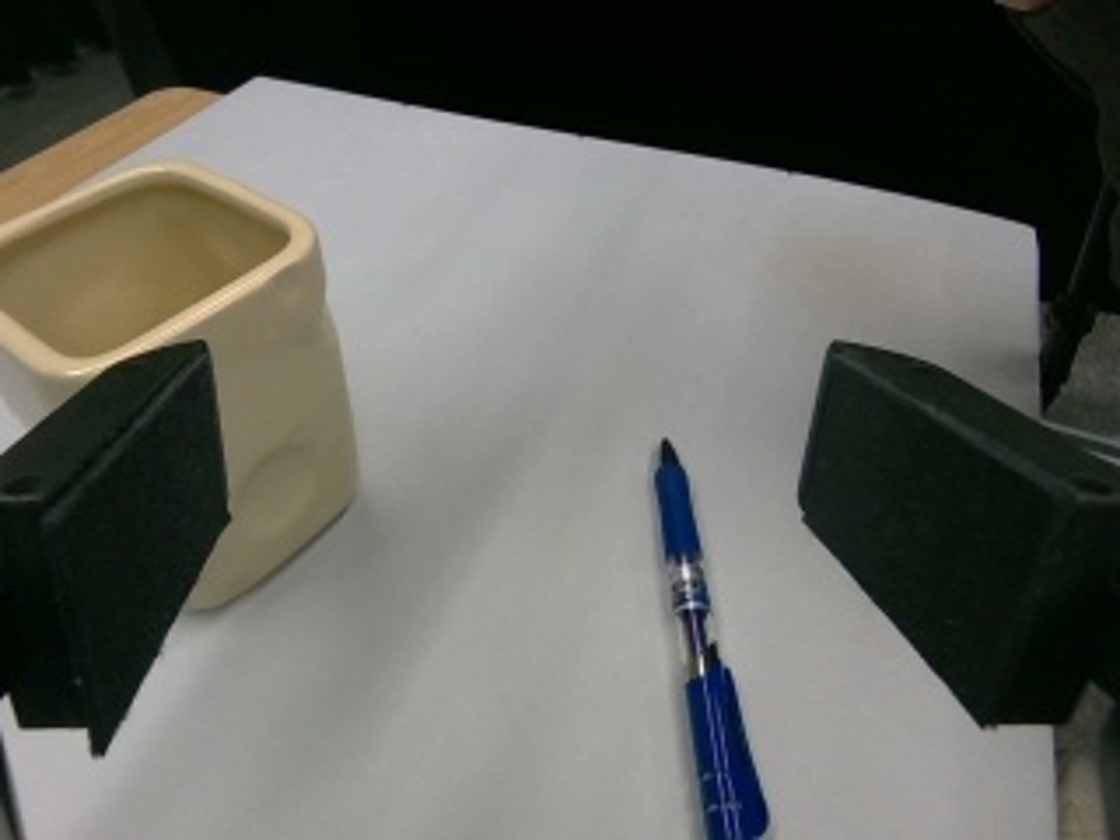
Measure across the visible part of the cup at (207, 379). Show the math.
Physical size ≈ 12.6 cm
Edge pixels: (70, 196), (320, 529)
Size in the image = √((320 − 70)² + (529 − 196)²) = 416 px
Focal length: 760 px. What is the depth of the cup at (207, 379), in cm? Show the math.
Depth = focal length × physical size ÷ size in the image = 760 × 12.6 ÷ 416 = 23.0 cm
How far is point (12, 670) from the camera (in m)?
0.07
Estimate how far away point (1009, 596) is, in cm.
7.4
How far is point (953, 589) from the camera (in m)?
0.08
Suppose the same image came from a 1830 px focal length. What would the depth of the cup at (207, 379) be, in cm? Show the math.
Depth = focal length × physical size ÷ size in the image = 1830 × 12.6 ÷ 416 = 55.4 cm
